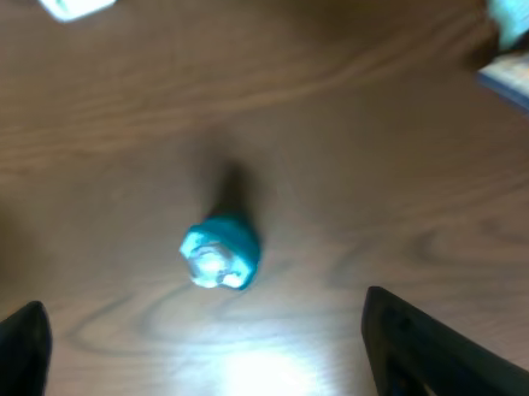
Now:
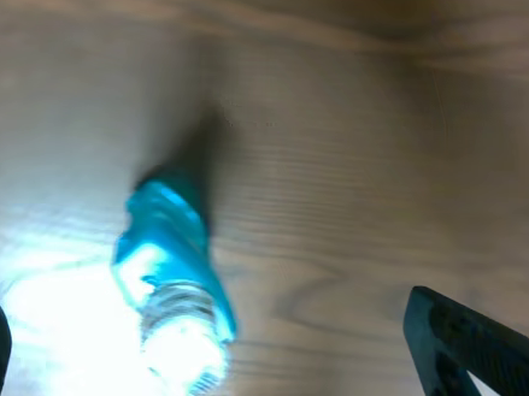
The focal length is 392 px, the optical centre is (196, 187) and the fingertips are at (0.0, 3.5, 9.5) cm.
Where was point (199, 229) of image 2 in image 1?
[246, 243]
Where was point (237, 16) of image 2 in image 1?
[227, 107]
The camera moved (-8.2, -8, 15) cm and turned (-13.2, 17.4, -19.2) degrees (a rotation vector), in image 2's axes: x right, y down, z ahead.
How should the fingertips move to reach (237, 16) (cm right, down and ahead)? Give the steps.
Match in image 1: (227, 107)
Lens distortion: small
With the camera's turn undone = (227, 107) rotated by (13.2, -17.4, 19.2) degrees = (149, 2)
Disparity in x = 149 - 237 = -88 px
Pixels from centre = 149 - 196 = -47 px
Depth = (focal length * move right - pixels from centre * move ahead) / disparity = (392 * (-8.2) - (-47) * 15) / (-88) = (-3214.4 - (-705)) / (-88) = -2509.4 / (-88) = 28.5 cm
Right of the camera = (x - centre x) * depth / focal length = (237 - 196) * 28.5 / 392 = 3.0 cm
Down from the camera = (y - centre y) * depth / focal length = (16 - 187) * 28.5 / 392 = -12.4 cm
From the fingertips = (right, down, depth) - fingertips = (3.0, -12.4, 28.5) - (0.0, 3.5, 9.5) = (3.0, -15.9, 19.0) cm
Between the fingers? no
